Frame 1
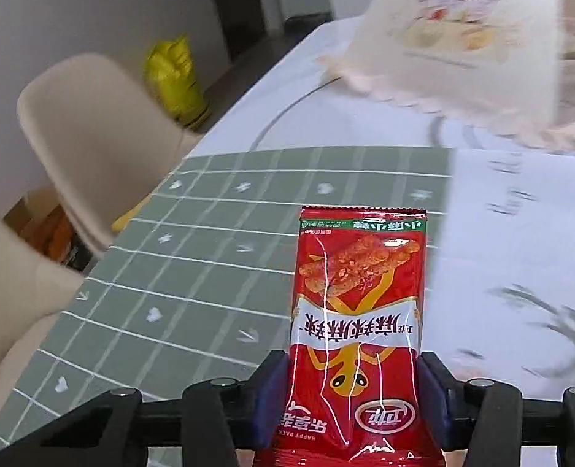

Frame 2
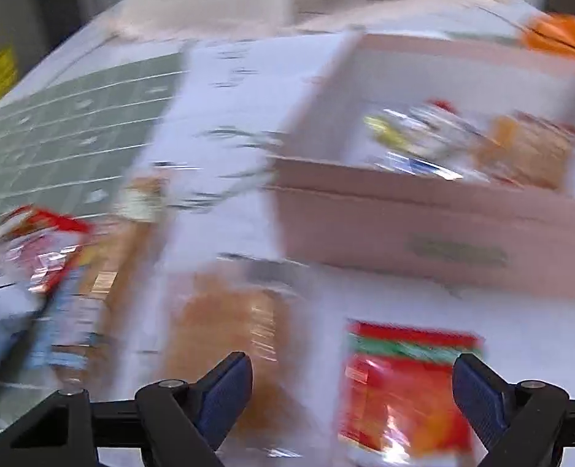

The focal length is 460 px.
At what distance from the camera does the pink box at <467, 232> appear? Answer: 20.6 cm
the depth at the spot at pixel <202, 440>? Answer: 7.2 cm
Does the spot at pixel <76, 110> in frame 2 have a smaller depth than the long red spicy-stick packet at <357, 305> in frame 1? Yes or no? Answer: no
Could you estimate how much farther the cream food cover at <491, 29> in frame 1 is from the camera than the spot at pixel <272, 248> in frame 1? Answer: 7.8 cm
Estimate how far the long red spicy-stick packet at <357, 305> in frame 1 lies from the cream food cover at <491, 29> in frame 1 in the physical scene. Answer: 51.4 cm
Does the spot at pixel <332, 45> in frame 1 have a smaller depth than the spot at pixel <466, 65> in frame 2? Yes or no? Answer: no
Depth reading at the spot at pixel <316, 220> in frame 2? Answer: 23.7 cm
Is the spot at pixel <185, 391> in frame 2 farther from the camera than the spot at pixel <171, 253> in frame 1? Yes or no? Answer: no
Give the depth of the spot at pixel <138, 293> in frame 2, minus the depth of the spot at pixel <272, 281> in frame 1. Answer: -12.7 cm
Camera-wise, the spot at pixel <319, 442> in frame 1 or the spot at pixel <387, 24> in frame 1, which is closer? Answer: the spot at pixel <319, 442> in frame 1
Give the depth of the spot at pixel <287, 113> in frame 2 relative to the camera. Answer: 39.3 cm
